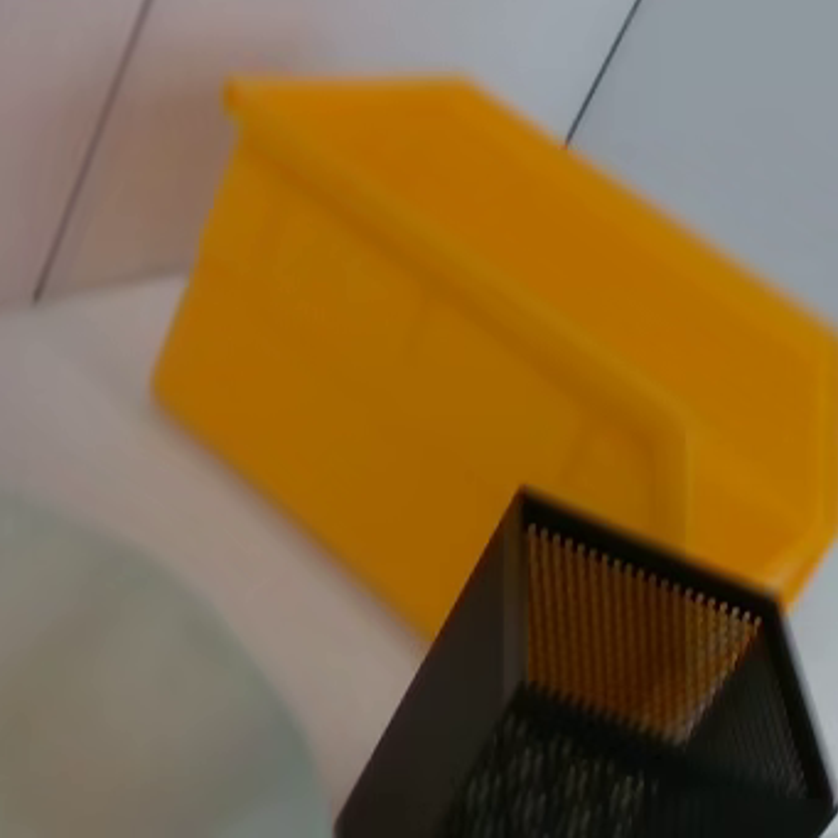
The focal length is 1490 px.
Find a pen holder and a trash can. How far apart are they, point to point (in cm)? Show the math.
Pen holder: pixel (605, 716), depth ≈ 29.0 cm
Trash can: pixel (482, 372), depth ≈ 43.3 cm
Gap across the image ≈ 6.1 cm
Depth gap = 43.3 - 29.0 = 14.3 cm
Distance = √(gap across the image² + depth gap²) = √(6.1² + 14.3²) = 15.5 cm
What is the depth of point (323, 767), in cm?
40.8
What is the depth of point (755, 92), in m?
0.83
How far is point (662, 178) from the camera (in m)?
0.86
